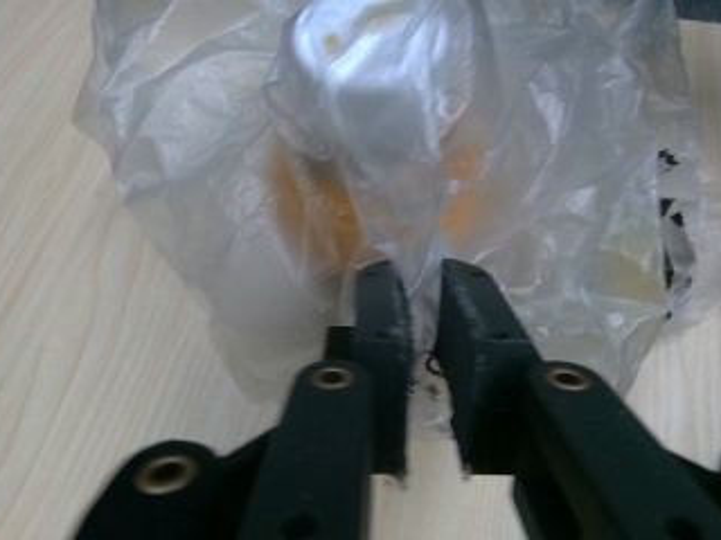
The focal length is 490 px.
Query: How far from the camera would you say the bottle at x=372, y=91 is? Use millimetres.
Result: Approximately 109 millimetres.
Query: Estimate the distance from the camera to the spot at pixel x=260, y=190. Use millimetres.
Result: Approximately 150 millimetres.
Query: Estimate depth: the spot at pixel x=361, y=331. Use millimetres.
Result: Approximately 85 millimetres.
